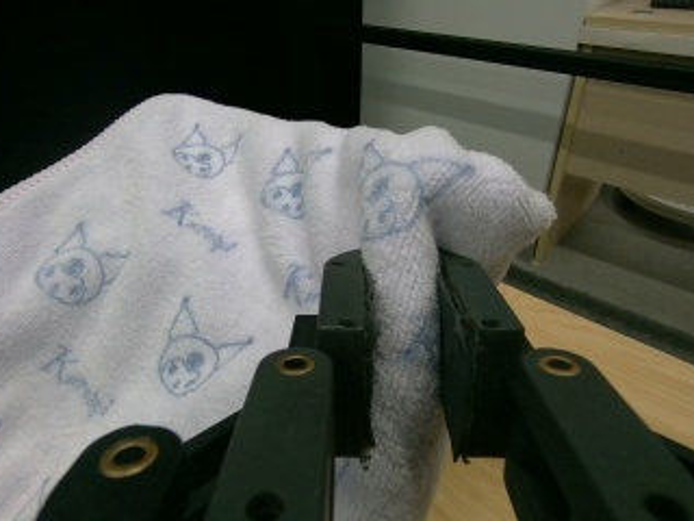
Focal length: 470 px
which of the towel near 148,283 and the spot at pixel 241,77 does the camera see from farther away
The spot at pixel 241,77
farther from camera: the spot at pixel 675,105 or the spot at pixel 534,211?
The spot at pixel 675,105
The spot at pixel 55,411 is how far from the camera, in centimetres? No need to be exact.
12 centimetres
